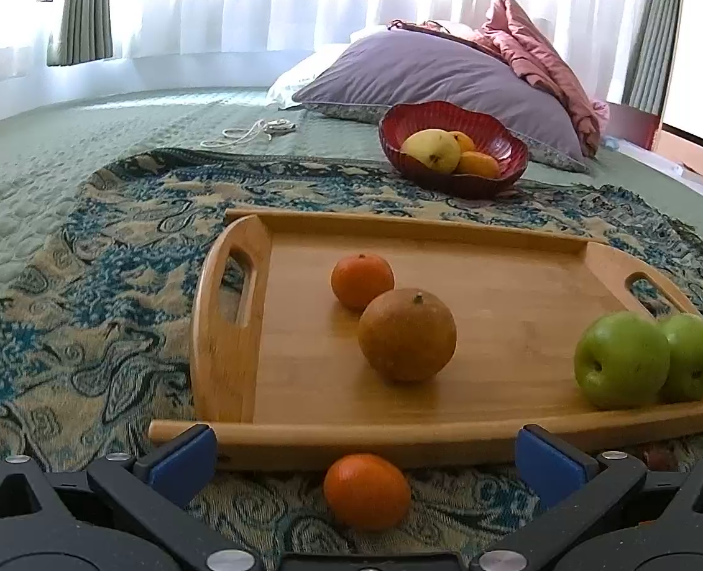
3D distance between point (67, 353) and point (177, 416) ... 9.6 cm
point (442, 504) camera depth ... 18.5 cm
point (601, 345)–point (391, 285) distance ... 13.8 cm
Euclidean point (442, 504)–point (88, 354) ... 21.8 cm
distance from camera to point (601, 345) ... 22.1 cm
